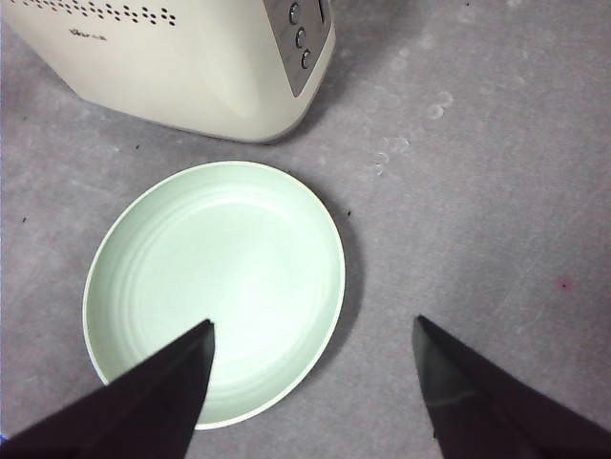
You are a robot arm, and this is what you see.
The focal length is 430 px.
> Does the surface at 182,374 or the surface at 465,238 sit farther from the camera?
the surface at 465,238
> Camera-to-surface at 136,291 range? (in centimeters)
34.3 centimeters
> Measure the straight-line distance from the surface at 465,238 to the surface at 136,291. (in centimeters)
25.9 centimeters
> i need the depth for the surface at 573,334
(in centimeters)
28.5 centimeters
